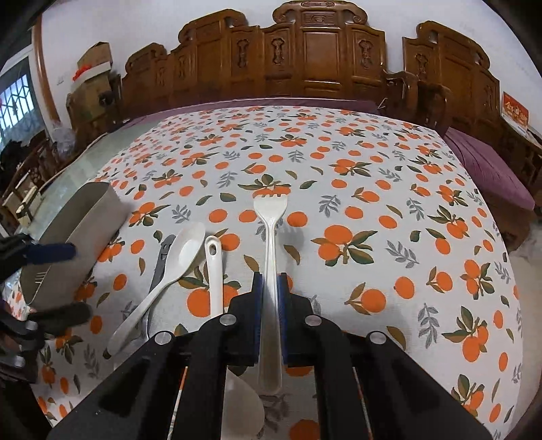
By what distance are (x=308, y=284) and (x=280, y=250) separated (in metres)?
0.042

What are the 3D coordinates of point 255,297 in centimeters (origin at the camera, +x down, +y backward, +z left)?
(3.4, -9.8, 0.7)

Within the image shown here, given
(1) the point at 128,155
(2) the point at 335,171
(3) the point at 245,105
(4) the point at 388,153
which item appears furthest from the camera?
(3) the point at 245,105

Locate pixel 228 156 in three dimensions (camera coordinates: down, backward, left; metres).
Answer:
(-0.117, -0.322, 0.068)

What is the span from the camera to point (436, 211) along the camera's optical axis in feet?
0.653

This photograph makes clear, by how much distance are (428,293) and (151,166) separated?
46.0cm

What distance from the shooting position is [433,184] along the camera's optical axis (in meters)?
0.234

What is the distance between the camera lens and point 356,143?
0.322 meters

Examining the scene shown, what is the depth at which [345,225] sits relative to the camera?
0.659 ft

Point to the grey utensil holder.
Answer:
(75, 234)

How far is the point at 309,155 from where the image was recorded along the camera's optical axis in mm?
300

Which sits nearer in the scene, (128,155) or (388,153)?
(388,153)

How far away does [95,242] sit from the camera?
197mm

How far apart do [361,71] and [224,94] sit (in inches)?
32.53

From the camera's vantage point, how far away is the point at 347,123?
15.28 inches

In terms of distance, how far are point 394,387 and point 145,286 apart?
210mm

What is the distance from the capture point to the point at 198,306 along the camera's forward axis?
0.158 m

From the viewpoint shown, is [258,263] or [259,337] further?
[258,263]
